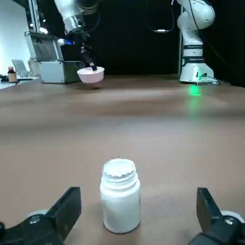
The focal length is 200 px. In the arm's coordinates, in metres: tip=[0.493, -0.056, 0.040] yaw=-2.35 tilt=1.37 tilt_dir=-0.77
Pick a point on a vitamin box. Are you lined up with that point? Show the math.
Vitamin box: pixel (121, 197)
Going straight down, the gripper lands at: (140, 200)
Error right in the image ≈ -0.014 m
Error up in the image ≈ -0.006 m
Image right, in the arm's axes = (cos(yaw), sin(yaw)) = (cos(-2.35), sin(-2.35)) = (-0.703, -0.711)
Image up, in the arm's axes = (-sin(yaw), cos(yaw)) = (0.711, -0.703)
Move = error right * image right + error up * image up = -0.014 * (-0.703, -0.711) + (-0.006) * (0.711, -0.703) = (0.006, 0.014) m
New position = tip + move = (0.493, -0.056) + (0.006, 0.014) = (0.499, -0.042) m
Length of the move = sqrt(0.006^2 + 0.014^2) = 0.015 m
Lined up (within 0.02 m)? 0.015 < 0.02, so yes
